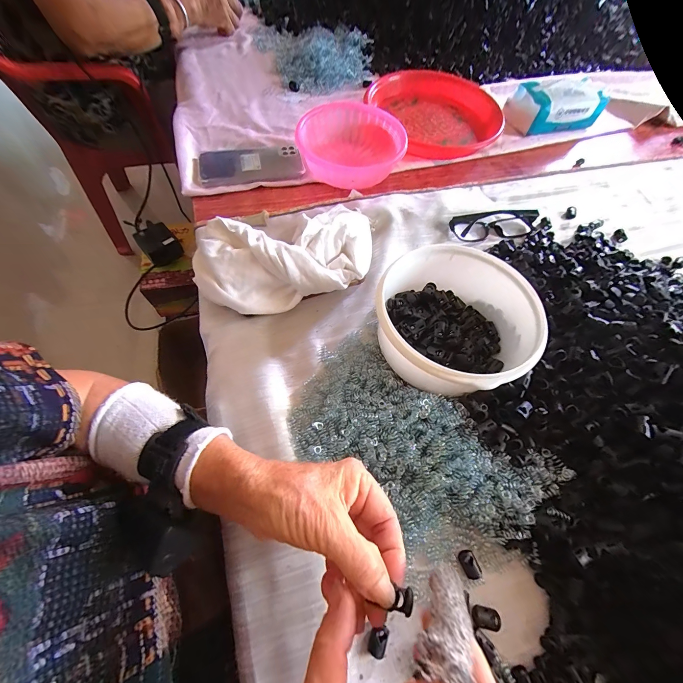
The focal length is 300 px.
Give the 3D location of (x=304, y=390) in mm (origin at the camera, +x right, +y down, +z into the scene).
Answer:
(-40, 53, 325)

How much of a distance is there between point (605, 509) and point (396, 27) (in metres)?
0.97

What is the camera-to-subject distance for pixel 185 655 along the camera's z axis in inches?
10.44

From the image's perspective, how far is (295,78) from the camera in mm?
657

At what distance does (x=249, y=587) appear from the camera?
250 mm

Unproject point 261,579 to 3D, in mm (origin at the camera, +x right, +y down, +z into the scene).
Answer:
(-67, 201, 251)

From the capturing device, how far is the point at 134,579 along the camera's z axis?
0.23m

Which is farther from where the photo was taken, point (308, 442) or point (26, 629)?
point (308, 442)

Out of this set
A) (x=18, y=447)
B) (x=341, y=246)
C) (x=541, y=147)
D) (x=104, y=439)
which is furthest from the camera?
(x=541, y=147)

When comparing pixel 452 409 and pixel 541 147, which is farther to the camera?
pixel 541 147

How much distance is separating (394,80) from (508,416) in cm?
72.4

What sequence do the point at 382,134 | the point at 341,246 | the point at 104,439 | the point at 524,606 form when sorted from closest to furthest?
the point at 104,439 → the point at 524,606 → the point at 341,246 → the point at 382,134

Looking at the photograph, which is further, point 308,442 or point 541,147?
point 541,147

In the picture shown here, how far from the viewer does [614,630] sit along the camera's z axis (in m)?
0.23

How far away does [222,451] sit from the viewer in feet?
0.70

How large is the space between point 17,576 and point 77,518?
35 mm

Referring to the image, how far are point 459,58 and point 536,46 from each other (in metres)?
0.20

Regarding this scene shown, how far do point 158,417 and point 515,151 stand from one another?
0.71 meters

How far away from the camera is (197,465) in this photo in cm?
20.9

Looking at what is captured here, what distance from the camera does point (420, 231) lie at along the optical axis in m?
0.44

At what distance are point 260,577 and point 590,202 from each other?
2.271ft

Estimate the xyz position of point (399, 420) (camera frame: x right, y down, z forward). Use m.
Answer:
(0.056, 0.077, 0.291)

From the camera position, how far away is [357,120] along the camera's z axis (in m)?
0.53
